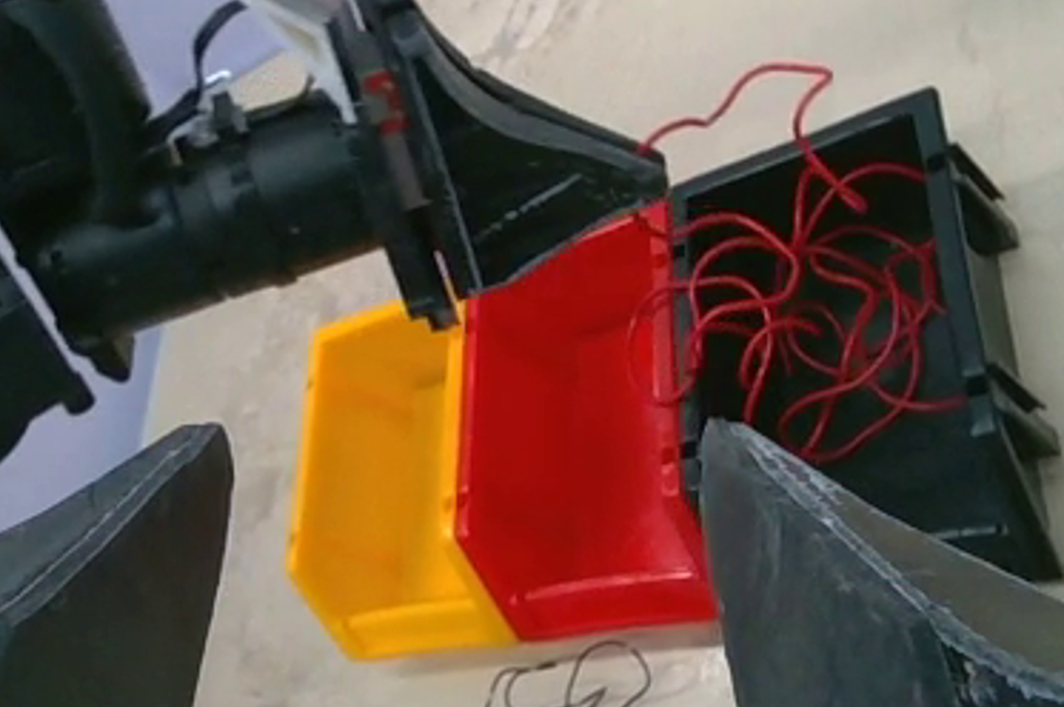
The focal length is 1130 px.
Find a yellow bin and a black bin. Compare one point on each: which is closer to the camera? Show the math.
Yellow bin: pixel (377, 568), depth ≈ 62.2 cm
Black bin: pixel (948, 471), depth ≈ 44.4 cm
Compare the depths: 44.4 < 62.2
Closer: black bin
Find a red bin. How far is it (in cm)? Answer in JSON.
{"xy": [580, 540], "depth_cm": 55.8}
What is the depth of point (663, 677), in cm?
50.4
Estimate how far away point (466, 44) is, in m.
0.78
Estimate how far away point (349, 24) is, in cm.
33.6
